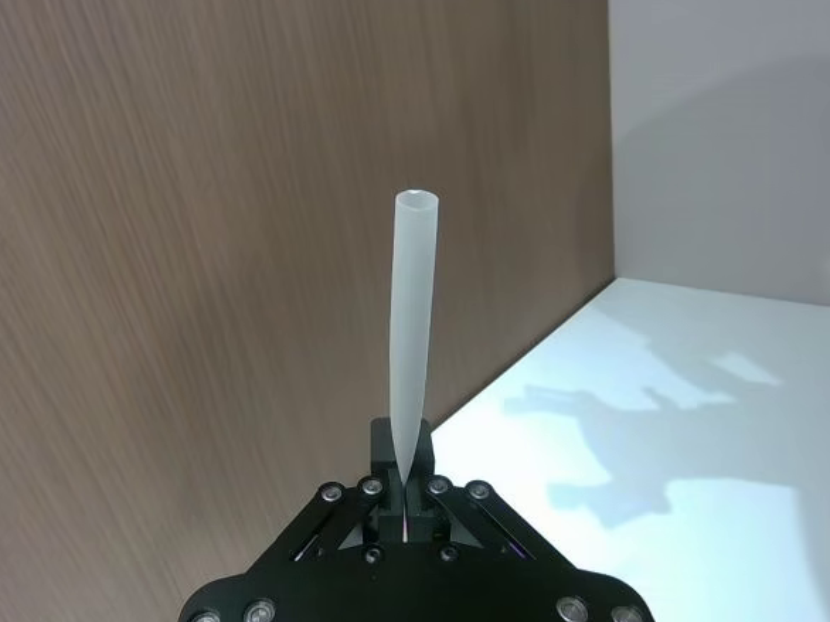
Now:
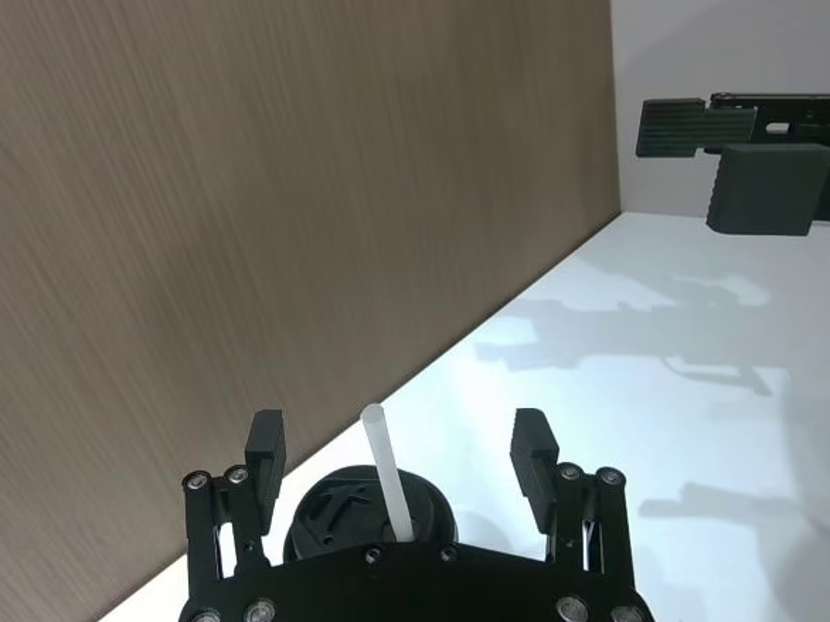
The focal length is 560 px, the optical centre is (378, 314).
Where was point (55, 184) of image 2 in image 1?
[40, 259]
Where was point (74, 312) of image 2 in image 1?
[52, 396]
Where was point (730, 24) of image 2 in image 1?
[727, 103]
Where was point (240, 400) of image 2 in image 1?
[227, 483]
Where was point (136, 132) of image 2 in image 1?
[132, 203]
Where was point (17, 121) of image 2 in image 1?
[3, 191]
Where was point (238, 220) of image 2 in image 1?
[235, 293]
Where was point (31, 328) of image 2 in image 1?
[3, 414]
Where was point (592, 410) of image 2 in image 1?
[601, 500]
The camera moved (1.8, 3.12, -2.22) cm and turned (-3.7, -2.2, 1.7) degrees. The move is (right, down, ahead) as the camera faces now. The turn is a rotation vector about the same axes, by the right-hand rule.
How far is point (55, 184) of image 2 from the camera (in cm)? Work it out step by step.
Same point in image 1: (40, 259)
Lens distortion: small
Corrected for the turn = (40, 259) rotated by (3.7, 2.2, -1.7) degrees = (64, 233)
Disparity in y = 233 − 184 = 49 px
Pixels from centre = 233 − 314 = -81 px
Depth = (focal length × move down − pixels from centre × move ahead) ÷ disparity = (560 × 3.12 − (-81) × (-2.22)) ÷ 49 = (1747.2 − 179.82) ÷ 49 = 1567.38 ÷ 49 = 32.0 cm
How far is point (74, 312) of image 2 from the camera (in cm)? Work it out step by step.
Same point in image 1: (52, 396)
Lens distortion: small
Corrected for the turn = (52, 396) rotated by (3.7, 2.2, -1.7) degrees = (84, 367)
Disparity in y = 367 − 312 = 55 px
Pixels from centre = 367 − 314 = 53 px
Depth = (focal length × move down − pixels from centre × move ahead) ÷ disparity = (560 × 3.12 − 53 × (-2.22)) ÷ 55 = (1747.2 − (-117.66)) ÷ 55 = 1864.86 ÷ 55 = 33.9 cm
